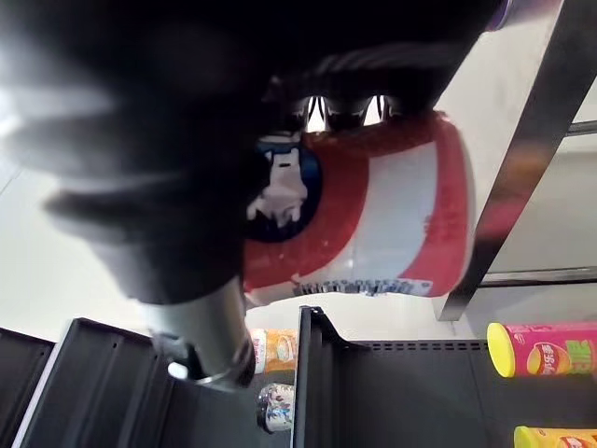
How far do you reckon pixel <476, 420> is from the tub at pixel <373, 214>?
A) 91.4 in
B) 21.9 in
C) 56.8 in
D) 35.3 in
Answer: B
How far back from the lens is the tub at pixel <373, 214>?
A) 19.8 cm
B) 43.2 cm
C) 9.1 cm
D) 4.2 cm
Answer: C
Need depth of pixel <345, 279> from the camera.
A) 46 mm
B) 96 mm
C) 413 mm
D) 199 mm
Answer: B
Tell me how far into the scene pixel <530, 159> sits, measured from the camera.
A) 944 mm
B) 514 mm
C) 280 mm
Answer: C
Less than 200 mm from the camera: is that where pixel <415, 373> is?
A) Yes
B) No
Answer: B
